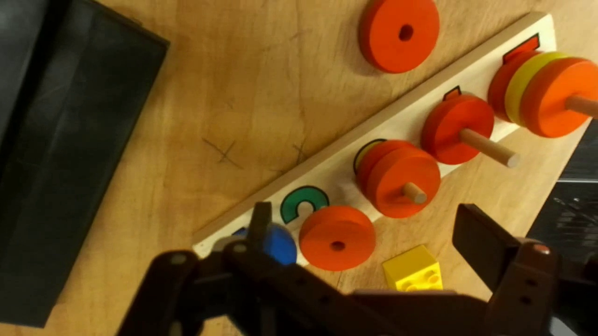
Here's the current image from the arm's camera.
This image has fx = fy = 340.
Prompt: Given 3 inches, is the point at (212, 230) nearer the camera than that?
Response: no

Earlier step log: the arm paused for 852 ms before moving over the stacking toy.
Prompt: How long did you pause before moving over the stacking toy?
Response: I paused for 852 ms.

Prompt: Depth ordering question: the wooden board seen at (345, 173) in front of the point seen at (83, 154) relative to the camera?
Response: no

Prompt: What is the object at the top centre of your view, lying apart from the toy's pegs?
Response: It is a round orange-red disc with a hole in the middle.

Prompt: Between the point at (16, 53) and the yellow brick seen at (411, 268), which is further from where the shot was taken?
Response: the yellow brick seen at (411, 268)

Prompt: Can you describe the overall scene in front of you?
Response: I see a wooden surface with a pale wooden stacking toy that has pegs and colourful discs, mostly orange and red. A loose disc and a small yellow brick lie near it, and there is a flat black object off to one side. Dark gripper parts show along the lower edge of the view.

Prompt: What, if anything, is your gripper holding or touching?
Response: A blue rounded piece is right by my left finger, but I can't tell for sure whether I'm gripping it.

